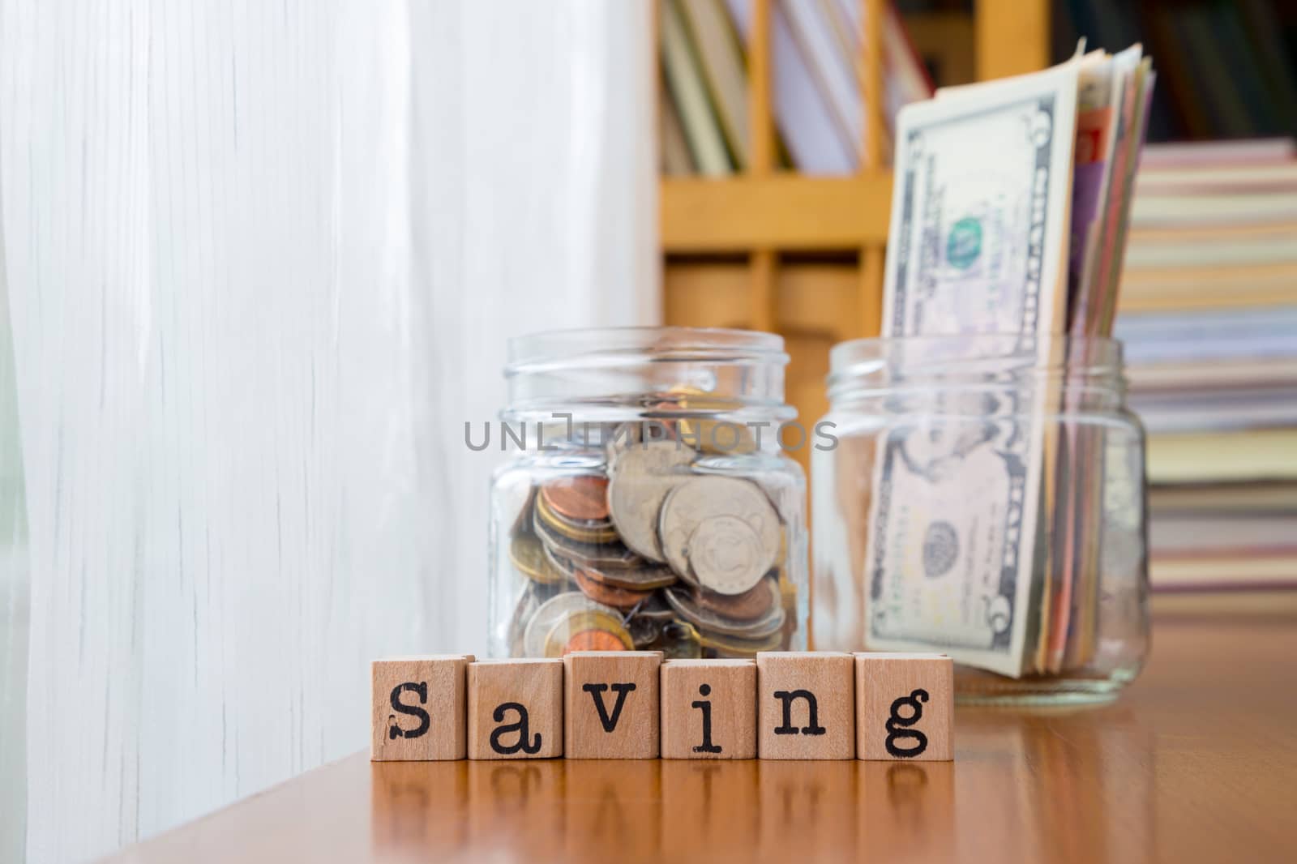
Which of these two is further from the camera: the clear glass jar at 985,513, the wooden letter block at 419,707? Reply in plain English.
The clear glass jar is the farther one.
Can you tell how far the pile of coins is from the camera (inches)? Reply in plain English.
It's roughly 17.6 inches from the lens.
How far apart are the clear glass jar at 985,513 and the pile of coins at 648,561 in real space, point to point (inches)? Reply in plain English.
Roughly 4.7 inches in a straight line.
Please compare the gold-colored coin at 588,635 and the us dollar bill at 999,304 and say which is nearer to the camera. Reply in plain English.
That would be the gold-colored coin.
